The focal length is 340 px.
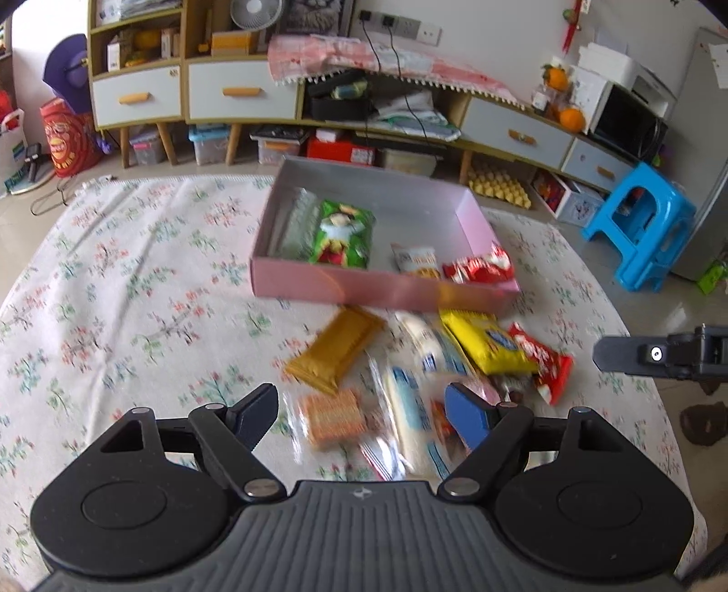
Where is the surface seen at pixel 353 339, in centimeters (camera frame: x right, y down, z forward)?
(-0.6, 2.3, 26.1)

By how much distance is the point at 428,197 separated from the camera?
43.4cm

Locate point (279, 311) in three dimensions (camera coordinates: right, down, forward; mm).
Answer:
(-70, 2, 286)

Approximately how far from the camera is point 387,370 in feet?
0.80

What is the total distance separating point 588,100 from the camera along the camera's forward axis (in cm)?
88.4

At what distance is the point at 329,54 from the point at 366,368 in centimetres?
97.2

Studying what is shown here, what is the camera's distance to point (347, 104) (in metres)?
0.90

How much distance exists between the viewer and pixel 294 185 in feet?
1.32

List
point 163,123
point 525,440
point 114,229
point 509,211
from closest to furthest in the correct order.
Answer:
point 525,440 → point 114,229 → point 163,123 → point 509,211

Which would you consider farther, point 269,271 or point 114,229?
point 114,229

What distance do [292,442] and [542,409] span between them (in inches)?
8.56

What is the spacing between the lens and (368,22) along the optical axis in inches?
34.45

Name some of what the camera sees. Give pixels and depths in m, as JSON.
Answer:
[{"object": "flowered cloth", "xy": [114, 283], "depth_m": 0.268}, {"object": "pink box", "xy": [319, 280], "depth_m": 0.279}, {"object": "green packet", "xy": [344, 235], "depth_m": 0.295}]

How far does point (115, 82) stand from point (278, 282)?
111.6cm

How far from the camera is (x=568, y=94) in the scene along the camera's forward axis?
0.96 metres

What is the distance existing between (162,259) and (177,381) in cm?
14.3

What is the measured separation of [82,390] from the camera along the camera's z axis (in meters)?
0.20

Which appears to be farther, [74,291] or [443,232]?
[443,232]
